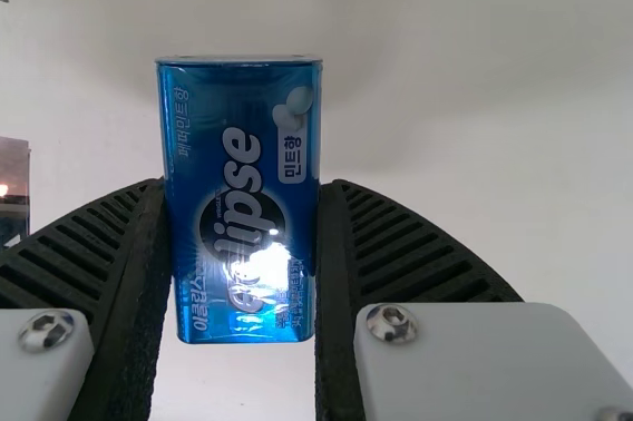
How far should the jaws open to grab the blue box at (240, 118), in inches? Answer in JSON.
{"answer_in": 1.4}
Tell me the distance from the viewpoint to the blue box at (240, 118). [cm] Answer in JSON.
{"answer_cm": 9.9}
